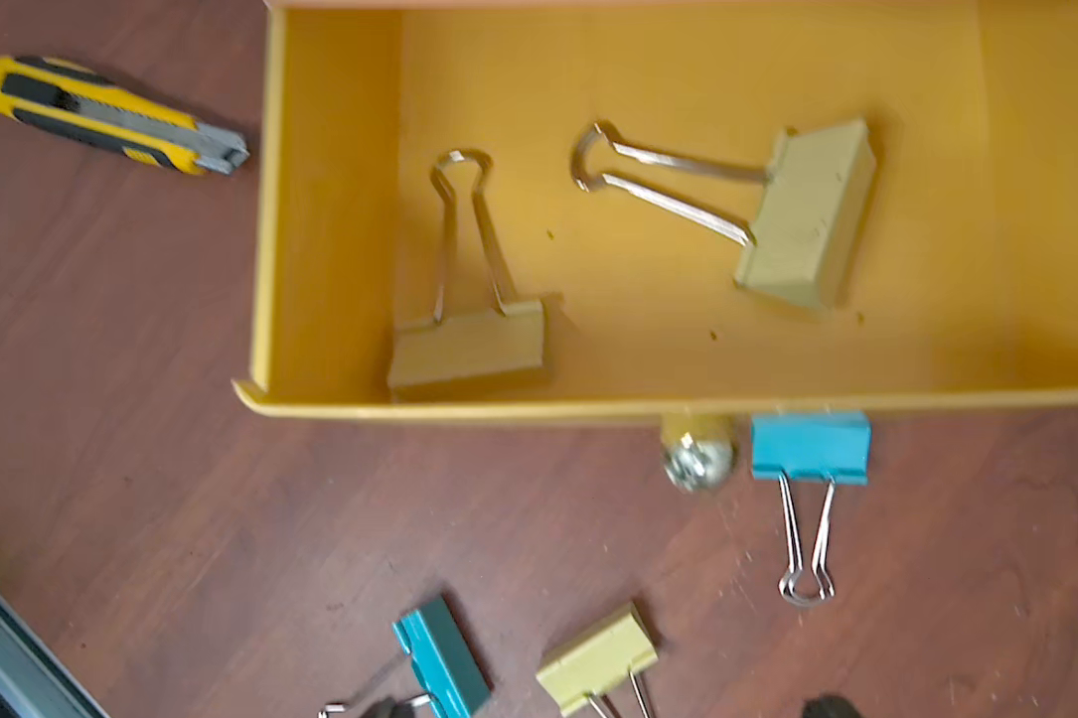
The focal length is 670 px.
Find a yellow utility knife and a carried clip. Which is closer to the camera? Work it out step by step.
Yellow utility knife: pixel (44, 91), depth ~ 34.2 cm
Carried clip: pixel (475, 344), depth ~ 22.2 cm
Compare the depths: 22.2 < 34.2
Answer: carried clip
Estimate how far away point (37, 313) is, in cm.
34.5
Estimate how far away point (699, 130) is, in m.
0.231
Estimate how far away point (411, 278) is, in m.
0.231
